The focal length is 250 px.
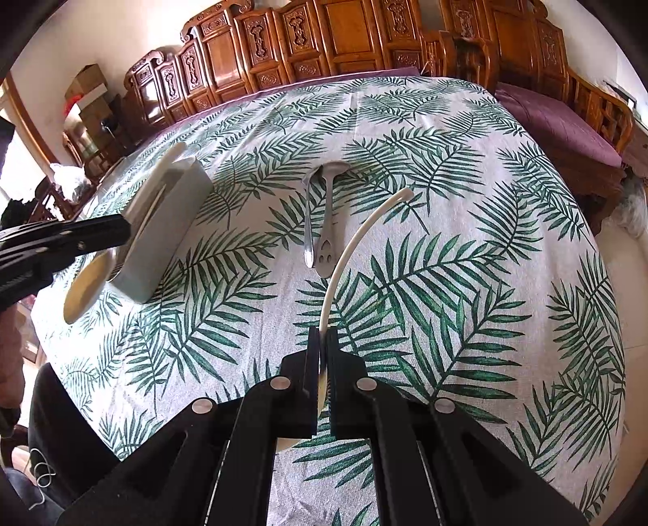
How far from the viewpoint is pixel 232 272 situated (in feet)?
0.745

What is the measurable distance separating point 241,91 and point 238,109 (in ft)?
2.647

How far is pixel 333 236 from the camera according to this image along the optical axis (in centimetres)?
22.1

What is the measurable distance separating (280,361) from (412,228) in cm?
15.4

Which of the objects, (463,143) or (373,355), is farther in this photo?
(463,143)

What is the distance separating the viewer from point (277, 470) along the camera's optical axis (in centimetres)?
12.6

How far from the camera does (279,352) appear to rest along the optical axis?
0.175 metres

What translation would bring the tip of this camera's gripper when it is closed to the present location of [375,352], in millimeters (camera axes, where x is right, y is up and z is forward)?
(35, -16, 30)

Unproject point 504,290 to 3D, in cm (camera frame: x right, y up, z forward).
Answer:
(14.1, -1.3, 15.6)

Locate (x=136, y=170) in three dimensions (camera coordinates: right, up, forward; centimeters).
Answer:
(-56.0, 31.0, 55.1)

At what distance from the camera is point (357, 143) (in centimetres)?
30.0

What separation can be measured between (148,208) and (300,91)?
0.457 meters

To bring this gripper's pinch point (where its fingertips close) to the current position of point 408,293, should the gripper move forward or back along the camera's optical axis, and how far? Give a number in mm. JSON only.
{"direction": "forward", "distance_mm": 47}

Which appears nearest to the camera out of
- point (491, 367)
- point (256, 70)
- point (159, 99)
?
point (491, 367)

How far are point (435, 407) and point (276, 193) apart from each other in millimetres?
267

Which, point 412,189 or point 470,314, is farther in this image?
point 412,189

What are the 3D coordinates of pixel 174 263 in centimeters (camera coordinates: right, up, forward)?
(-17.5, 1.1, 25.8)

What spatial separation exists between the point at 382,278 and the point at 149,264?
24.2 centimetres

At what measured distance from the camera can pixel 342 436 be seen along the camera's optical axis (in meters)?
0.066

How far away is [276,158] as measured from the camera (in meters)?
0.322

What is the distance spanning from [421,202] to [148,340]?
31.0cm

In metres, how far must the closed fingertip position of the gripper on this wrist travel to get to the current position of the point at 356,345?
0.044

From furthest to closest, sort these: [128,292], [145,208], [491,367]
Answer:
[145,208] → [128,292] → [491,367]

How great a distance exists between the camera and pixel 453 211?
20.6 cm

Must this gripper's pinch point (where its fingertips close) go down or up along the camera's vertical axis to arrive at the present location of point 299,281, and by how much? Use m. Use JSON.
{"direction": "up", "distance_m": 0.030}

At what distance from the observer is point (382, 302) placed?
17.7cm

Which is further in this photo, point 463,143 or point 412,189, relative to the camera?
point 463,143
